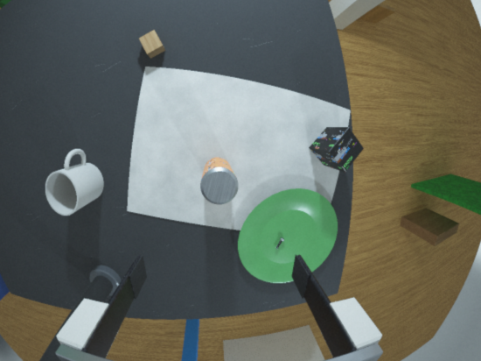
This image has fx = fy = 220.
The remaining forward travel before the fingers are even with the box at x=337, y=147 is 23 centimeters.
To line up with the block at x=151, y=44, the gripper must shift left.
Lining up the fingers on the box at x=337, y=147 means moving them 21 centimeters right and 7 centimeters up.
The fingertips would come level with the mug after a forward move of 26 centimeters.
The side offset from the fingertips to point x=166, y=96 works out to 10 centimeters left.
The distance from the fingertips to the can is 18 centimeters.
